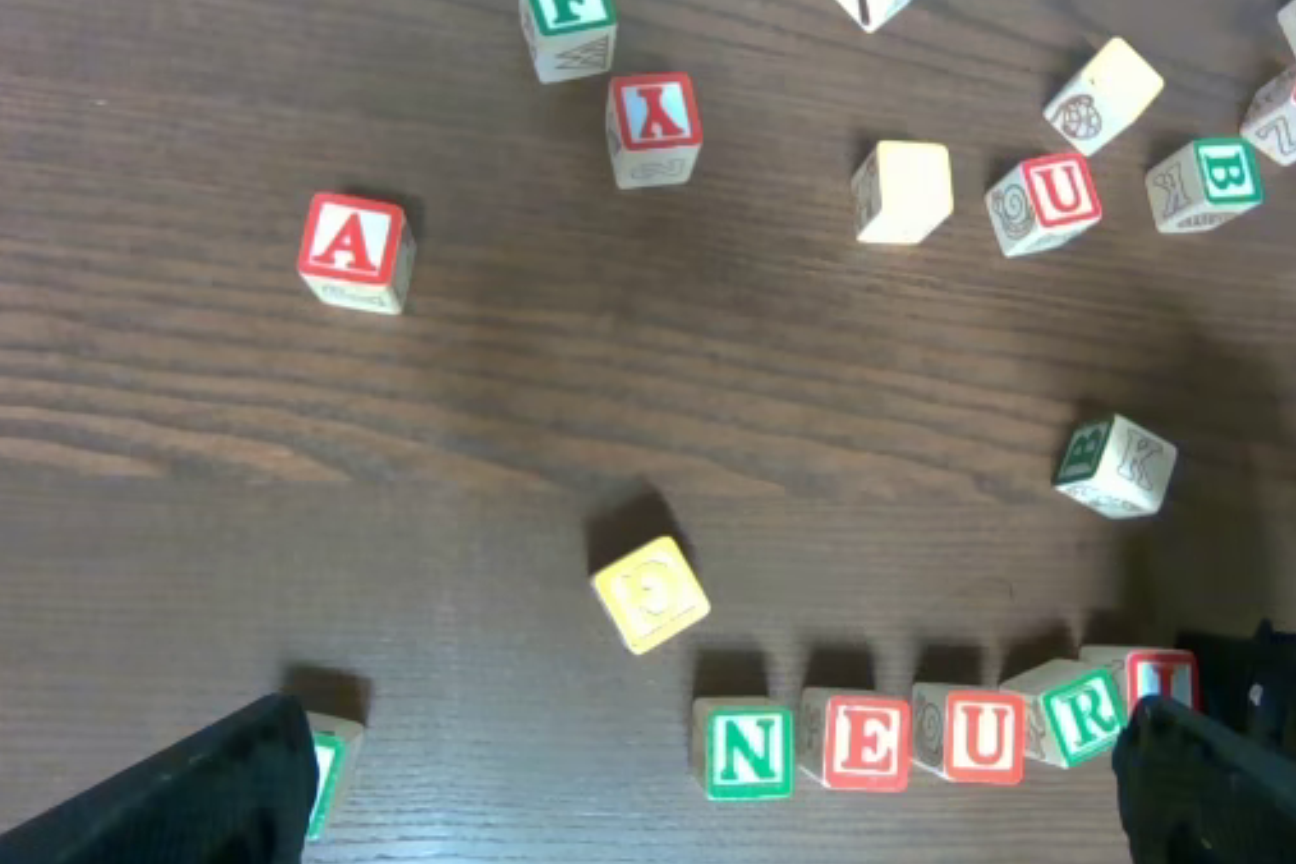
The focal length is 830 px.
> Is the yellow-sided cube at [648, 589] small enough across to fit a 1 centimeter opening? (yes/no)
no
> So how far away from us is the yellow-sided cube at [648, 589] in this picture? Reply in plain English.
About 27.9 centimeters from the camera.
> What's the depth of the red-edged cube at [852, 722] in this frame? Reply in plain English.
28.5 centimeters or so.
